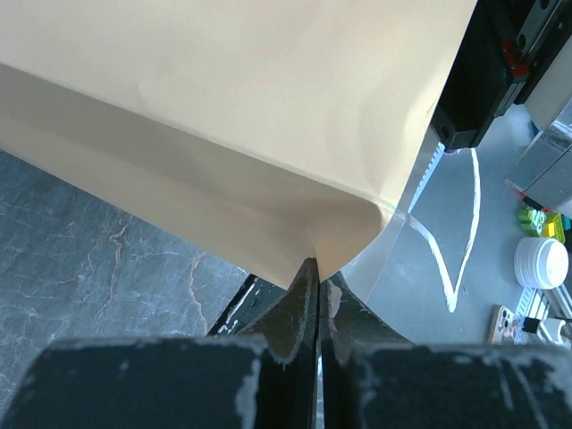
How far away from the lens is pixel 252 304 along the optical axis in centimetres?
36.9

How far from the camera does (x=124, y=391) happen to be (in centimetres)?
3.2

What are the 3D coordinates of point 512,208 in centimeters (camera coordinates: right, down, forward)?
(40.6, -1.1, 65.4)

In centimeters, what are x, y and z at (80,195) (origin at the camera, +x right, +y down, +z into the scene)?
(-14.7, -1.4, 29.3)

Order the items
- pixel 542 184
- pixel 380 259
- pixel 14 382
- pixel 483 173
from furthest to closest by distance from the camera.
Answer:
pixel 483 173, pixel 380 259, pixel 14 382, pixel 542 184

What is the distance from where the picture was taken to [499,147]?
0.63 m

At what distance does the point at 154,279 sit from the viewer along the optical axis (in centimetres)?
32.0

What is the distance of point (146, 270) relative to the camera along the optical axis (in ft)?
1.04

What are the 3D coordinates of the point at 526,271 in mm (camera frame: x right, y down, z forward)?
(421, 99, 634)

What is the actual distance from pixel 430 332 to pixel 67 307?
1.414ft

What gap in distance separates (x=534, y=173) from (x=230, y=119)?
0.352ft

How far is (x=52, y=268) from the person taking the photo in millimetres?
283

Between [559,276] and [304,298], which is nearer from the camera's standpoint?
[304,298]

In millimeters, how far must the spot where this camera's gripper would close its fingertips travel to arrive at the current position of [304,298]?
49

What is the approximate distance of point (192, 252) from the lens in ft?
1.11

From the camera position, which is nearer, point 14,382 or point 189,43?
point 189,43

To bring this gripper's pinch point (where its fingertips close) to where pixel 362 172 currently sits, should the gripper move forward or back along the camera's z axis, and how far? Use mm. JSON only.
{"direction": "back", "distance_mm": 42}

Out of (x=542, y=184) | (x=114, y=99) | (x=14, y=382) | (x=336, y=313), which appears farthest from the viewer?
(x=14, y=382)

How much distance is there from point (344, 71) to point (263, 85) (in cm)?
2.4

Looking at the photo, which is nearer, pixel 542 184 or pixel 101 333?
pixel 542 184

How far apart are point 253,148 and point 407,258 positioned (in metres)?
0.42

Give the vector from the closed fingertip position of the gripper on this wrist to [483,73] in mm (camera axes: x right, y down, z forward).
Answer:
(82, -87, 27)

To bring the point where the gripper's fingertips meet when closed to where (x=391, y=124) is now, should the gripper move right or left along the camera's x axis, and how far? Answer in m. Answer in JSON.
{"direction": "right", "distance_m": 0.017}

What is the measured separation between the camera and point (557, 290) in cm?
69.4

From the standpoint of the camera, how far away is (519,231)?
2.188 feet

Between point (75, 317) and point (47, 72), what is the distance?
0.23 metres

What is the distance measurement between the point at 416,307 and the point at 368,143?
0.44m
